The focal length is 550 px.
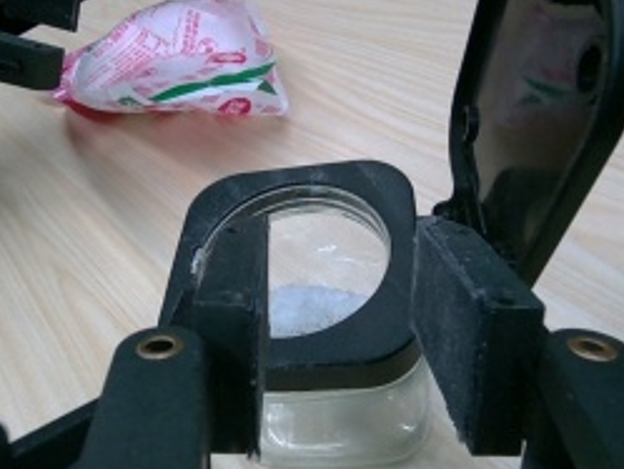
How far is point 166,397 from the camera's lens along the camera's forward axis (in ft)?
0.199

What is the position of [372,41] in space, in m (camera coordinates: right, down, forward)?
(0.042, -0.135, 0.379)

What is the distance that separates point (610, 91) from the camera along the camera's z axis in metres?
0.078

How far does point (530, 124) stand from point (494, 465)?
128 mm

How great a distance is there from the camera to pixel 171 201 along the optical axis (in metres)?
0.307

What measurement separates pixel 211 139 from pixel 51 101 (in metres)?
0.160

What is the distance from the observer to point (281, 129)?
1.089 ft

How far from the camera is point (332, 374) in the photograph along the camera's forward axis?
0.453 ft

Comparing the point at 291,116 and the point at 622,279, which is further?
the point at 291,116

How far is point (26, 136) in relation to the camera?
38.2cm

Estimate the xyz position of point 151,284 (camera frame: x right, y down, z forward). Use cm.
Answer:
(-8.0, 2.5, 27.0)

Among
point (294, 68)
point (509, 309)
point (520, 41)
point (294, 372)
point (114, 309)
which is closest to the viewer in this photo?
point (509, 309)

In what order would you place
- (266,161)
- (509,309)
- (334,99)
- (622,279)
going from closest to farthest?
(509,309)
(622,279)
(266,161)
(334,99)

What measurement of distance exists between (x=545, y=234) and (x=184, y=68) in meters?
0.260

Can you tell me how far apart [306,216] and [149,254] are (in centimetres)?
12.6

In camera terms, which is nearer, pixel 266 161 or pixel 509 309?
pixel 509 309

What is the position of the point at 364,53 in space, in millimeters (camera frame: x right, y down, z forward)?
(36, -123, 370)

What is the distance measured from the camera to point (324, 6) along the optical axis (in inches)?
16.70

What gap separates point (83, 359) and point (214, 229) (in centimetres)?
12.2

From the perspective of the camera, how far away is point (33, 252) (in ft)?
0.989

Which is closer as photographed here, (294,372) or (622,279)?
(294,372)

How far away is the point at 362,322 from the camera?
14.1 centimetres

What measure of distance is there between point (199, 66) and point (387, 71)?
12.3 centimetres
